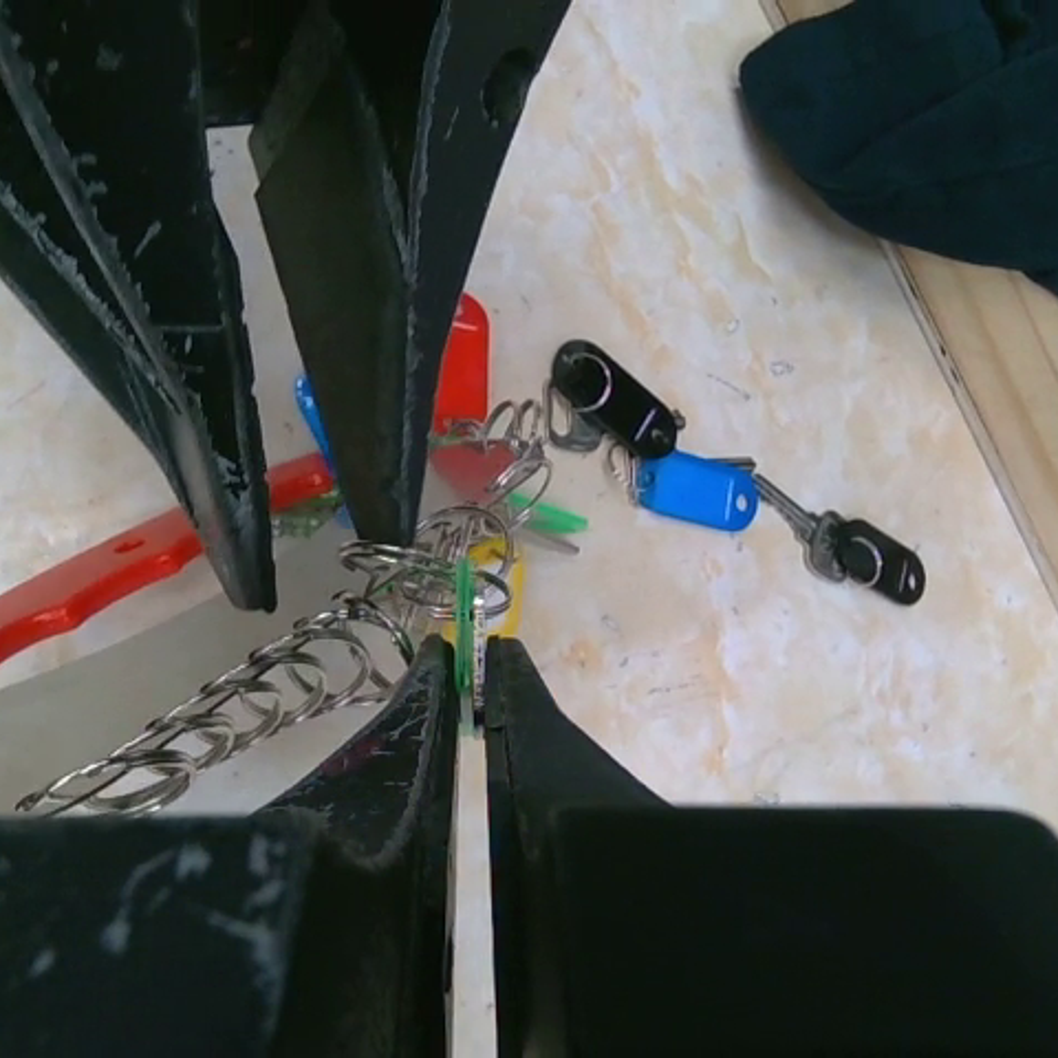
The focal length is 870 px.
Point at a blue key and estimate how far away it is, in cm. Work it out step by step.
Pixel: (684, 486)
Endpoints: (689, 520), (705, 458)
Apparent size = sqrt((705 - 689)^2 + (520 - 458)^2) = 64 px
Real size: about 2.1 cm
Distance from the camera = focal length * real size / apparent size = 870 * 2.1 / 64 = 28.5 cm
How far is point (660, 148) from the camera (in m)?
0.297
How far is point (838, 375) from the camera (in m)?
0.323
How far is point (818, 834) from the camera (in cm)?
3.6
